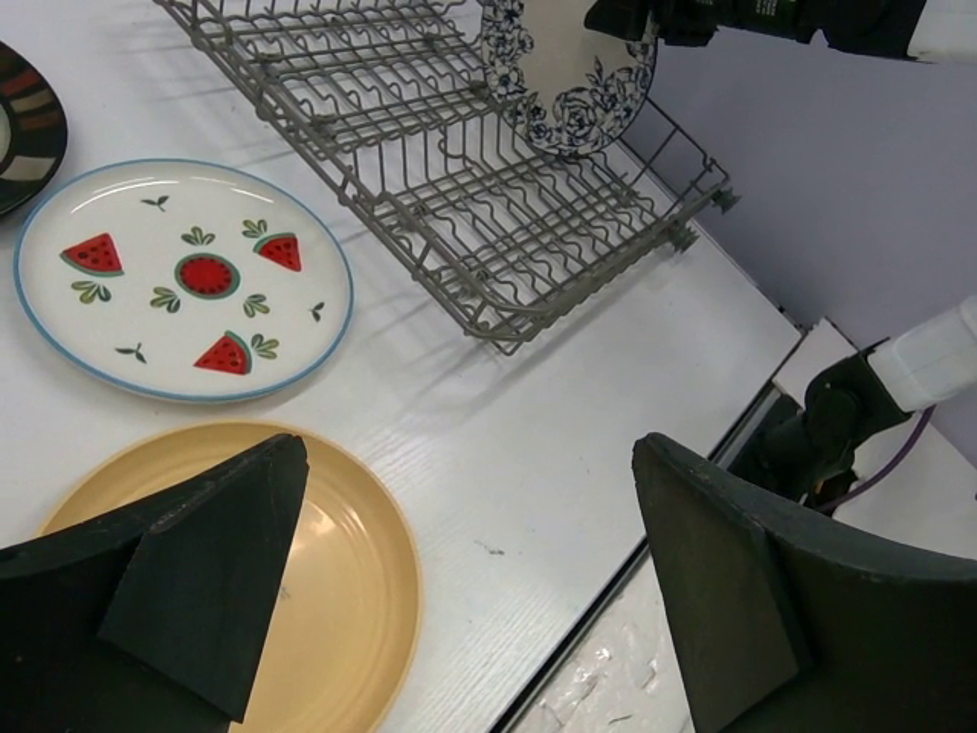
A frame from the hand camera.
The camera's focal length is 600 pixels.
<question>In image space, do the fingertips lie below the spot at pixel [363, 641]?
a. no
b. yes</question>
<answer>a</answer>
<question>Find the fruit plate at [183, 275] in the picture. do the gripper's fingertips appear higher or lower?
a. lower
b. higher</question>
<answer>a</answer>
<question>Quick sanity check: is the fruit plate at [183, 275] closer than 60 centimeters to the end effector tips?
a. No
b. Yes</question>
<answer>b</answer>
